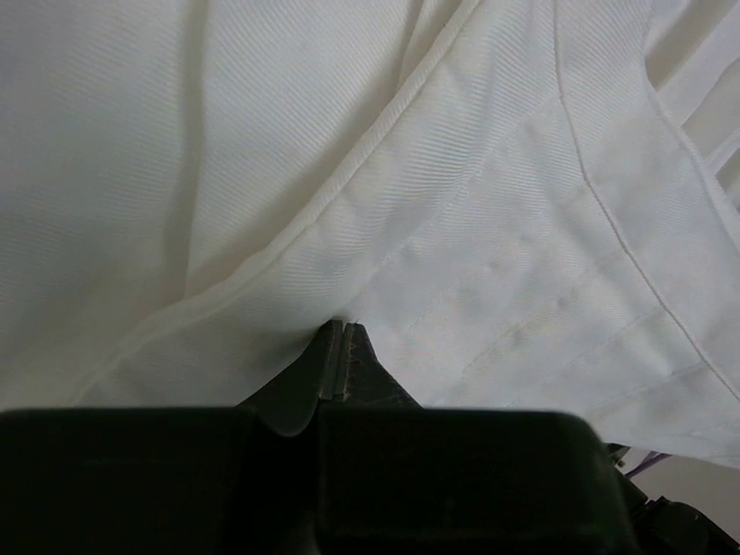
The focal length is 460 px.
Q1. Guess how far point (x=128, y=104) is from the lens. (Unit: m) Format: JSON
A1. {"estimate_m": 0.094}

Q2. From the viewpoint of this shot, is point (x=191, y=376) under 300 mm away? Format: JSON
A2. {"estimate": true}

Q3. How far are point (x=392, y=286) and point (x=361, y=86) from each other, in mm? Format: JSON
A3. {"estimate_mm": 68}

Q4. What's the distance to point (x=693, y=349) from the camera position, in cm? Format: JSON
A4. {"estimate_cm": 23.7}

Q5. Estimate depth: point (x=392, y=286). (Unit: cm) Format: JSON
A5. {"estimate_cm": 16.0}

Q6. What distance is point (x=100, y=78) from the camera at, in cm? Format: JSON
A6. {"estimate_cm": 8.9}

